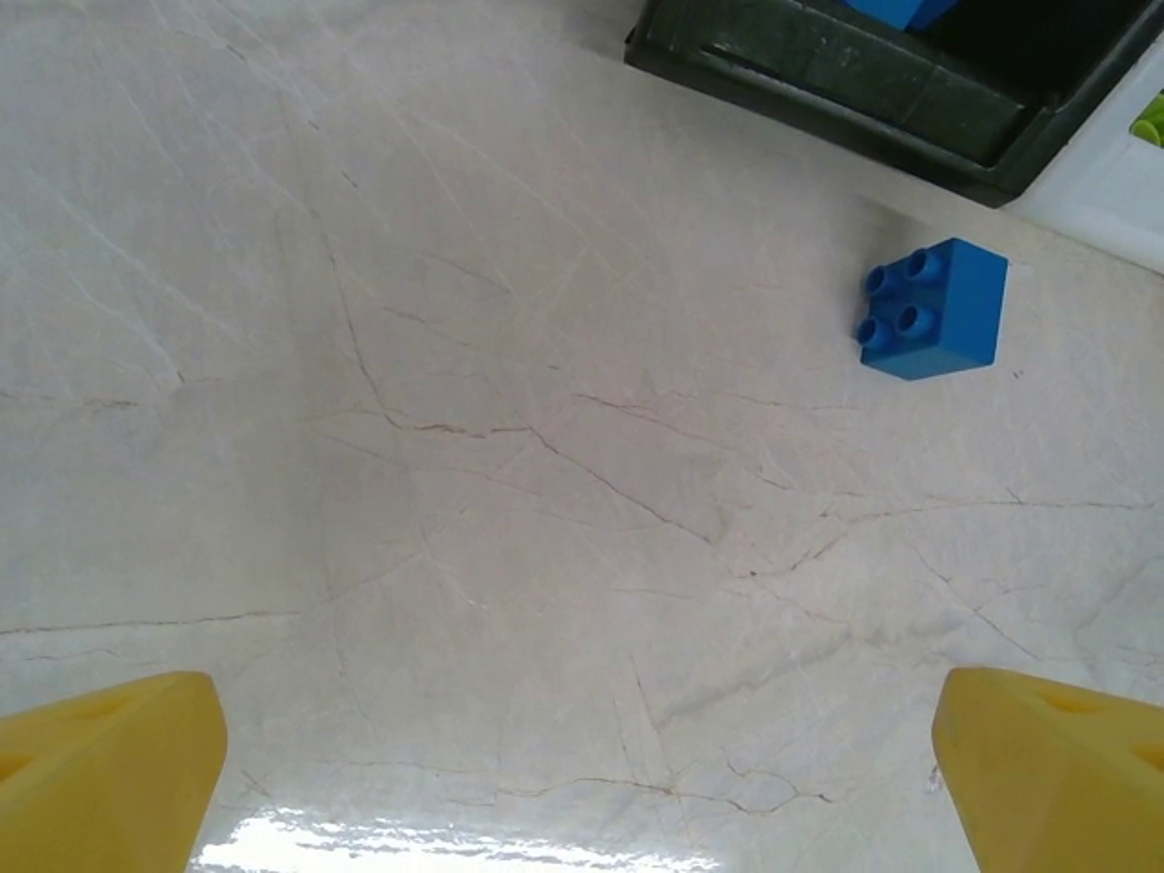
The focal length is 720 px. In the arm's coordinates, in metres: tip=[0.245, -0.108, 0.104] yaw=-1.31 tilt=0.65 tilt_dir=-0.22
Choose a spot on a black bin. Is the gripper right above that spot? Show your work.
Black bin: at (855, 91)
Spot straight below the gripper: (455, 620)
Offset right in the image ≈ 0.092 m
Offset up in the image ≈ 0.130 m
Image right, in the arm's axes = (cos(yaw), sin(yaw)) = (cos(-1.31), sin(-1.31)) = (0.258, -0.966)
Image up, in the arm's axes = (-sin(yaw), cos(yaw)) = (0.966, 0.258)
Move = offset right × image right + offset up × image up = 0.092 × (0.258, -0.966) + 0.130 × (0.966, 0.258) = (0.149, -0.055) m
Goal = tip + move = (0.245, -0.108) + (0.149, -0.055) = (0.394, -0.163) m
Distance to move = √(0.149² + (-0.055)²) = 0.159 m
Lined up (within 0.02 m)? 0.159 ≥ 0.02, so no
